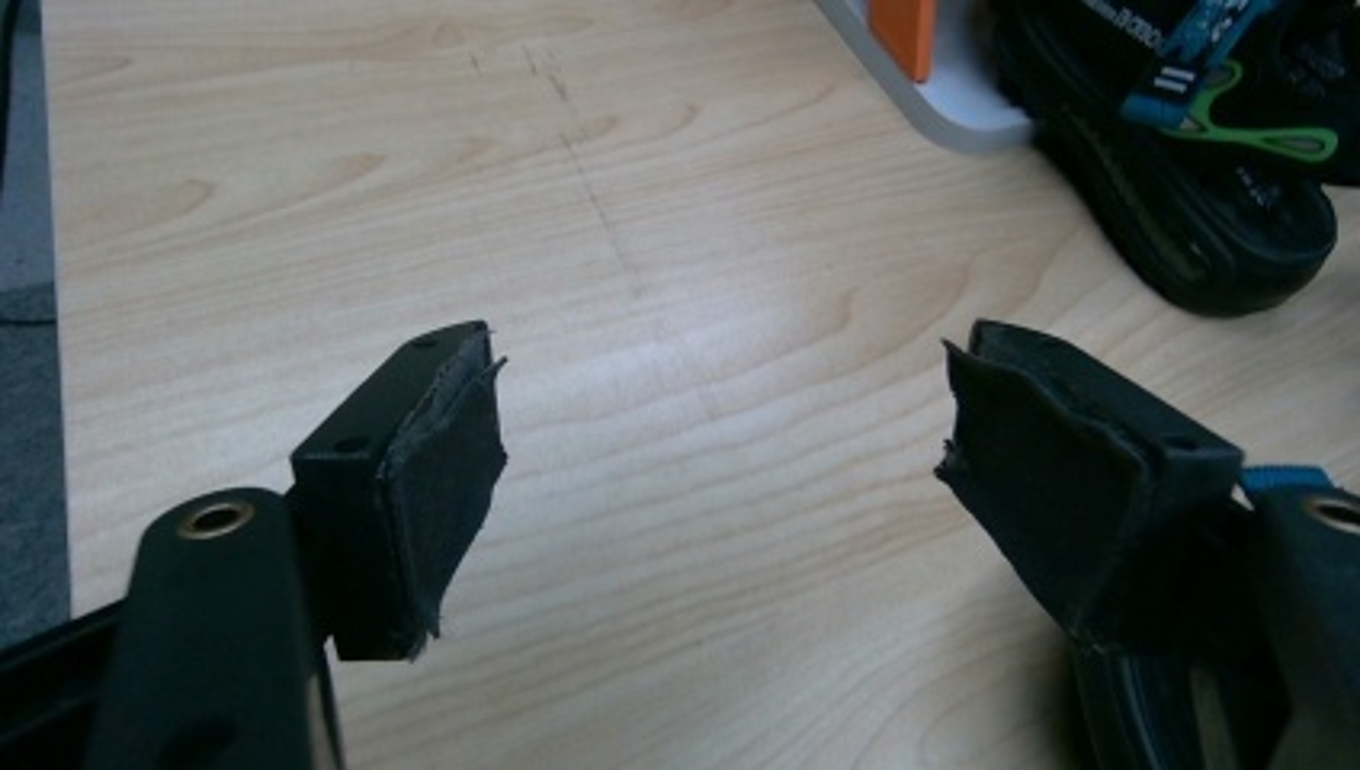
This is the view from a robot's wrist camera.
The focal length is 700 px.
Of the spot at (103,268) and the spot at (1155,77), the spot at (103,268) is lower.
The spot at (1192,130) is 1.6 inches above the table.
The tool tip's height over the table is 3.5 inches.
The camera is 7.0 inches above the table.
